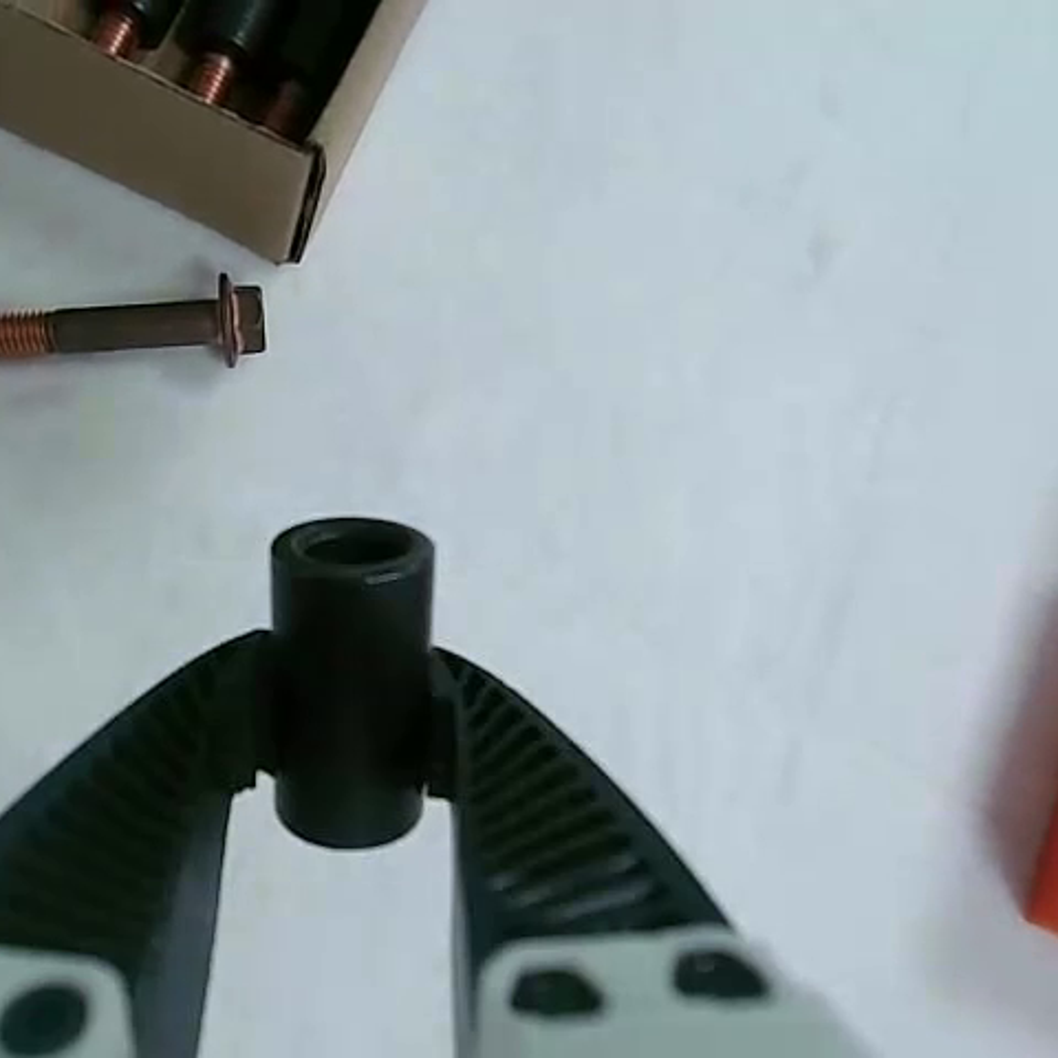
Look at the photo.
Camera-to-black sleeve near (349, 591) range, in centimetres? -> 11.9cm.
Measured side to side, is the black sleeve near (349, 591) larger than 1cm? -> Yes.
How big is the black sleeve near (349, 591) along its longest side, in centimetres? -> Estimated 4.4cm.
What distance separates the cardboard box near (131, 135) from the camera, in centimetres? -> I'd say 20.8cm.
